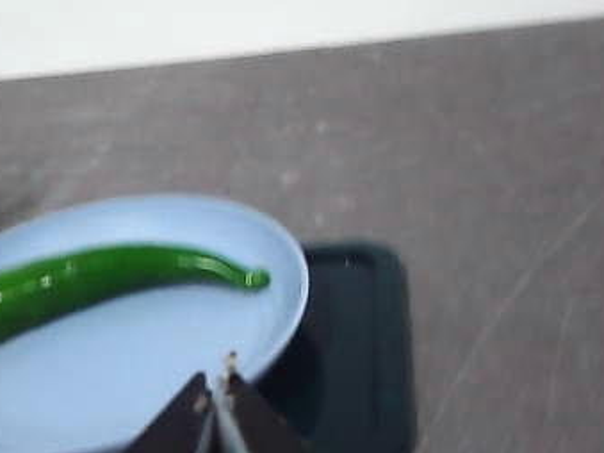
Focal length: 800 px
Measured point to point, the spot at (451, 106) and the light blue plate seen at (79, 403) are 14.1 inches apart.
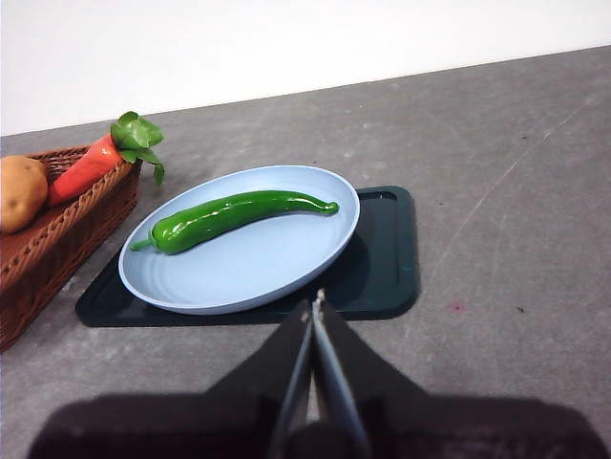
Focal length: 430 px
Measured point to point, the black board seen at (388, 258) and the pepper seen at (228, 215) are 5.7 inches apart.
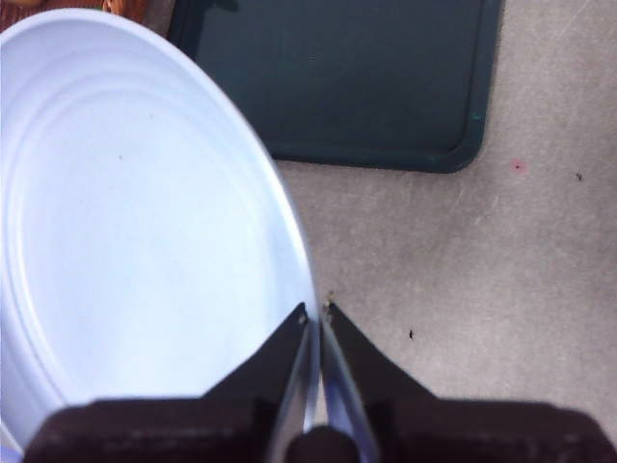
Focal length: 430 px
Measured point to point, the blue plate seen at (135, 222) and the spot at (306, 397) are 4.1 inches apart.
